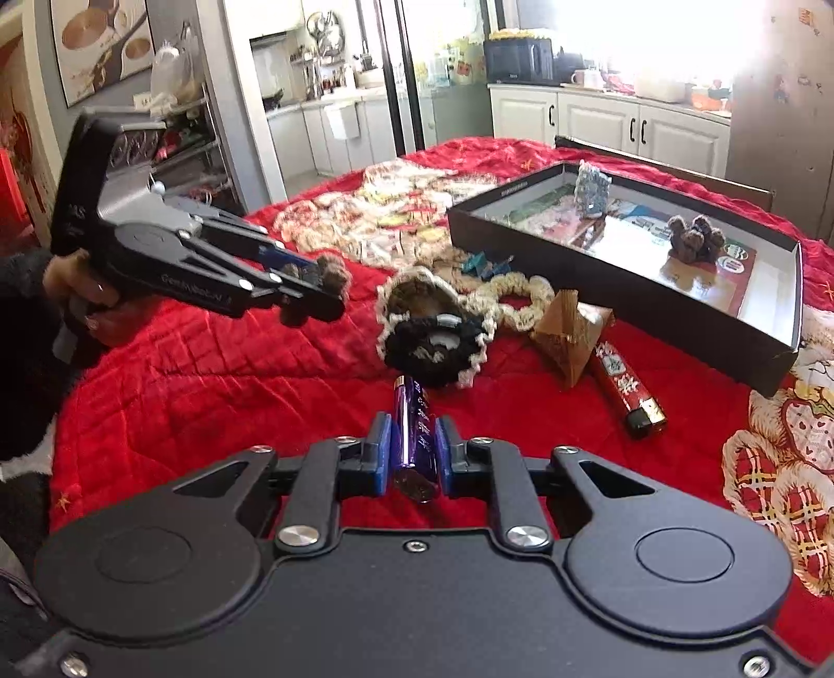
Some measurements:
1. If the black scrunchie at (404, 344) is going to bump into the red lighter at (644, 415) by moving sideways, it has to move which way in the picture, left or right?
Right.
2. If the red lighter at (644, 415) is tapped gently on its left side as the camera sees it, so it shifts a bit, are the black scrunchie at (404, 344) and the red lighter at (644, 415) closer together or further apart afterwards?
Further apart.
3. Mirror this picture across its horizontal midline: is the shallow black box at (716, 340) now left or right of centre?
Right.
